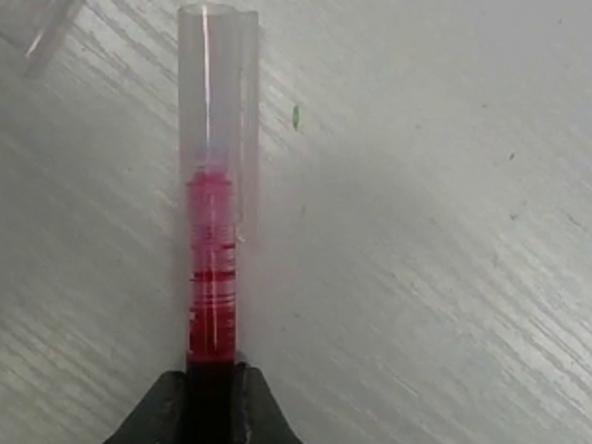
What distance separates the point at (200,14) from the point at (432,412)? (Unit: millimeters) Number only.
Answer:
88
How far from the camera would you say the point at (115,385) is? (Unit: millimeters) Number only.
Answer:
144
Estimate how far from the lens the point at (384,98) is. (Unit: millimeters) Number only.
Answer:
147
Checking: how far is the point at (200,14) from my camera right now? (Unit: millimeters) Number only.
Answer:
144
